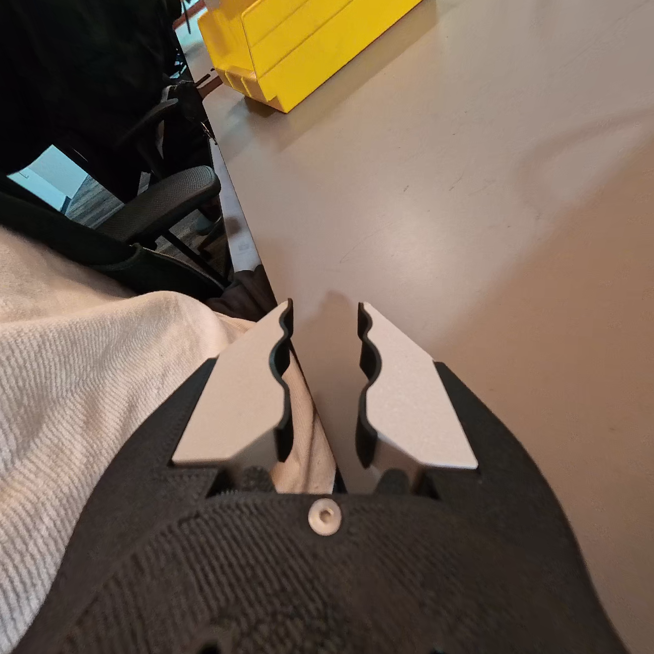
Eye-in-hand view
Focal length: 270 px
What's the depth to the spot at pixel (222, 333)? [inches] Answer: 9.0
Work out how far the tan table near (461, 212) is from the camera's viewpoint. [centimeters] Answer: 19.5
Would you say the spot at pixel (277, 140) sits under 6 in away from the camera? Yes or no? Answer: no
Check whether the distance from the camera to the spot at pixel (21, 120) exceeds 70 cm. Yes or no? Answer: no
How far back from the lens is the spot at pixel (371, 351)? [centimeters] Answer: 10.3
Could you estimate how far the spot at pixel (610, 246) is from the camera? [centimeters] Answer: 14.7
